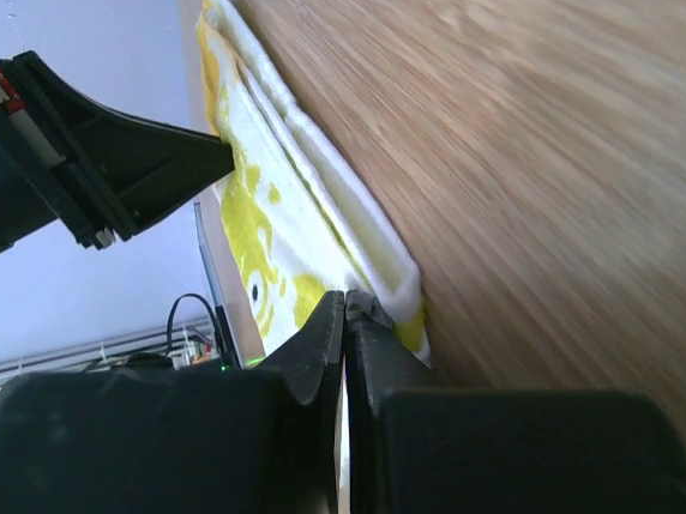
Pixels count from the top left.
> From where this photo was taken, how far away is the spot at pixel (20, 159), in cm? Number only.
21.9
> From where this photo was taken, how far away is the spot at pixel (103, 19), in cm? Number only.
54.3
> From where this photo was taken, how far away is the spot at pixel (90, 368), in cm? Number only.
83.5
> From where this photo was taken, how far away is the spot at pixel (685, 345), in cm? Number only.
5.8
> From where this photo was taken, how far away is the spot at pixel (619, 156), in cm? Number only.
6.1
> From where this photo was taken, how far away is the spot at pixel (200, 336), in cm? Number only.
88.0
